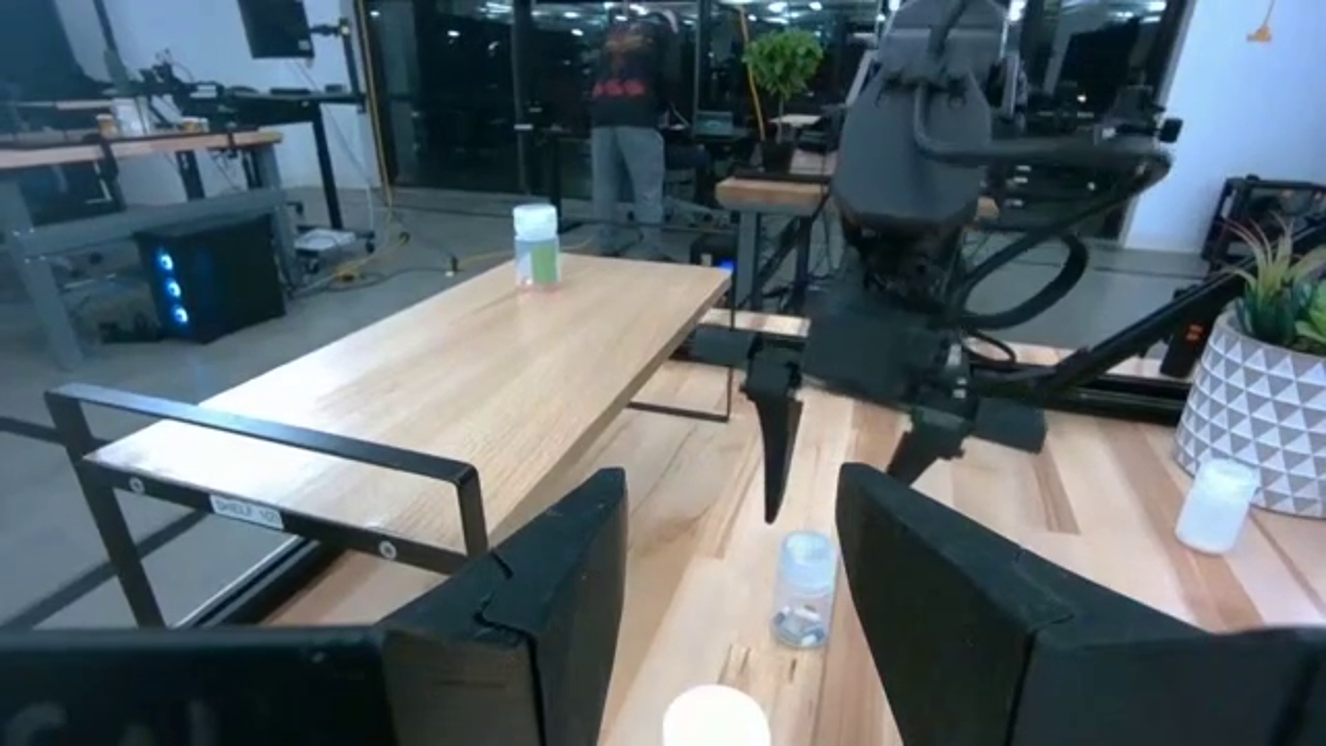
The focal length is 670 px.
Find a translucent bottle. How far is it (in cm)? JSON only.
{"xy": [531, 216], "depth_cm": 50.1}
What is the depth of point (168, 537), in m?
1.63
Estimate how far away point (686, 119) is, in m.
3.57
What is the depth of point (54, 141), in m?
2.73
